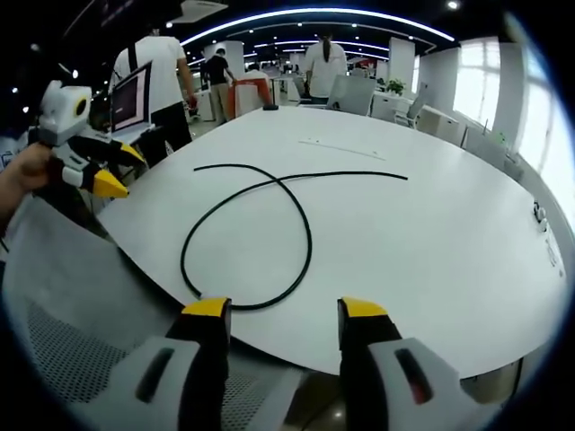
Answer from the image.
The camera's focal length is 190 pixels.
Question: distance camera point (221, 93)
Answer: about 2.976m

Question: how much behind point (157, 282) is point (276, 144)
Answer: about 0.352m

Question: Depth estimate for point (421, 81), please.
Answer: about 2.935m

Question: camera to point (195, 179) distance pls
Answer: about 0.456m

